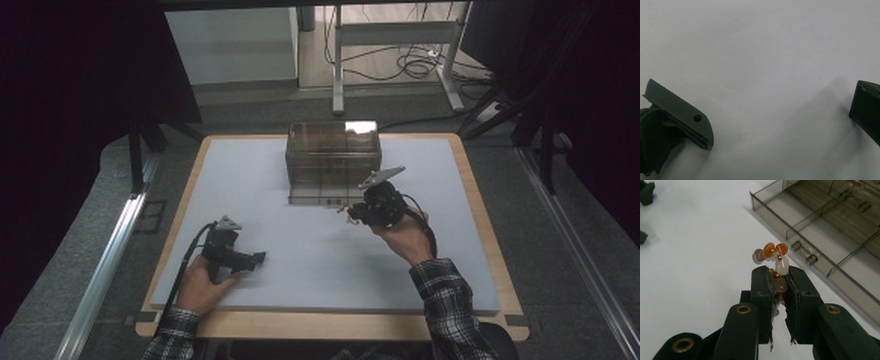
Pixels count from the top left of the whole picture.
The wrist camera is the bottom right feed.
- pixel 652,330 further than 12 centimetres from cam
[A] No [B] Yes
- B
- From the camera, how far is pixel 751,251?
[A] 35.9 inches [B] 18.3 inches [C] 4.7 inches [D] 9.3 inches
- D
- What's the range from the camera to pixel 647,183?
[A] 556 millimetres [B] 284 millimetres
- B
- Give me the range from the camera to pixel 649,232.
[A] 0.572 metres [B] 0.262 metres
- B
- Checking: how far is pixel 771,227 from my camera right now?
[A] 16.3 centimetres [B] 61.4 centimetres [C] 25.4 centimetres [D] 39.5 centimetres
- C
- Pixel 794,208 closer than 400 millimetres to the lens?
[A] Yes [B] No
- A
